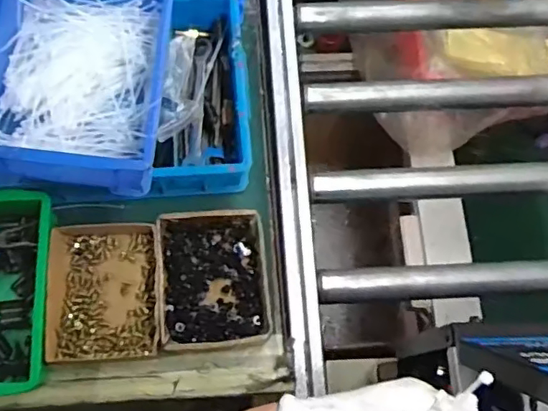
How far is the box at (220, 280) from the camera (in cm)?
73.6
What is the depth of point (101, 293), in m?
0.71
